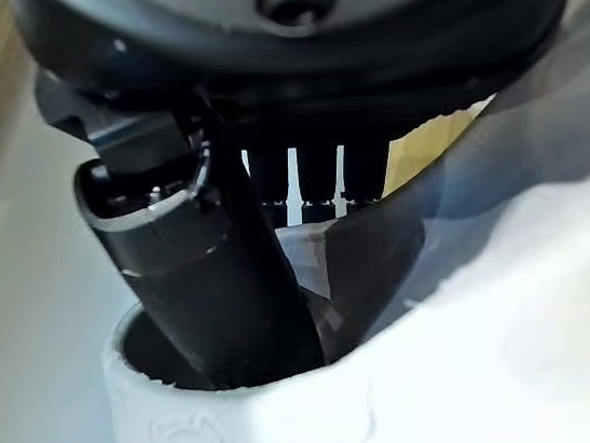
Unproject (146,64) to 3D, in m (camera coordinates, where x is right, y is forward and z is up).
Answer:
(-0.023, 0.049, 0.024)

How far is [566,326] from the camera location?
0.06 meters

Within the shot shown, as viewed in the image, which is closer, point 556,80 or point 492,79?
point 492,79

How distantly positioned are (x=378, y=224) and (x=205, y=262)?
58 millimetres

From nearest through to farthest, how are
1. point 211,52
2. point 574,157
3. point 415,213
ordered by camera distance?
point 211,52 → point 574,157 → point 415,213

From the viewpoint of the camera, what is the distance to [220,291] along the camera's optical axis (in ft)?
0.21

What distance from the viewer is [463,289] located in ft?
0.21

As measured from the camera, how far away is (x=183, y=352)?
0.240 ft

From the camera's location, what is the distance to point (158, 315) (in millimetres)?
66

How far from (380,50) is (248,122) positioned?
0.03 metres

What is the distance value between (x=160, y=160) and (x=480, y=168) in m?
0.08

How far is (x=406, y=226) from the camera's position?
0.313 ft

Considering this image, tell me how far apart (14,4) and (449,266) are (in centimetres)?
9.1

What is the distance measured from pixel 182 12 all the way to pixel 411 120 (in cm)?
5.0

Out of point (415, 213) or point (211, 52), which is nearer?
point (211, 52)

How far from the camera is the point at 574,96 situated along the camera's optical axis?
0.08m

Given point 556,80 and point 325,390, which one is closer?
point 325,390

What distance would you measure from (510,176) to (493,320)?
0.133 feet

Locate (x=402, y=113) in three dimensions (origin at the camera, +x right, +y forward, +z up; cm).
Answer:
(2.2, 7.0, 2.3)

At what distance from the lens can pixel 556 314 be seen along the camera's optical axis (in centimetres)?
5.7

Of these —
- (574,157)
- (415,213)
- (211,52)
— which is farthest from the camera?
(415,213)

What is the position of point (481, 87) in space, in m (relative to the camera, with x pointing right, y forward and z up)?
(0.036, 0.066, 0.026)

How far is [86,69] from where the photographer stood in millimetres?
50
